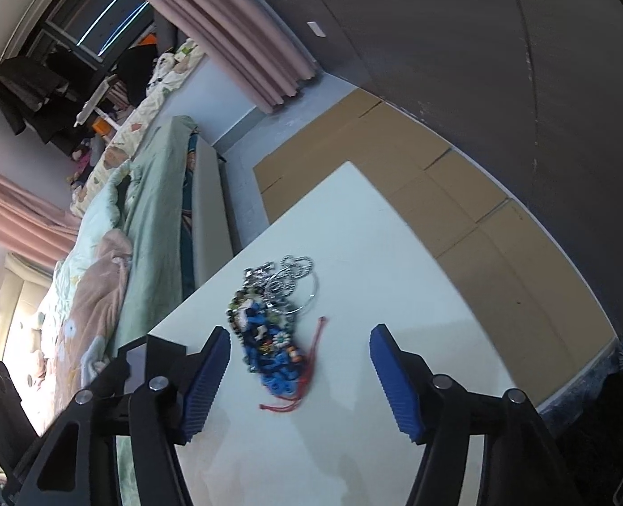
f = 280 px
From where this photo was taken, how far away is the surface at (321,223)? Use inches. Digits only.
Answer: 10.9
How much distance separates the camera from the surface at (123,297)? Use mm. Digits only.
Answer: 537
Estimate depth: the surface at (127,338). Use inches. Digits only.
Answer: 17.3
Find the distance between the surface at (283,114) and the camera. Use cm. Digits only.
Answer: 147.4
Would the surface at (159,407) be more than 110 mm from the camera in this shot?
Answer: nope
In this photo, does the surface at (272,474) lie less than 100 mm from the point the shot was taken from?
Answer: nope
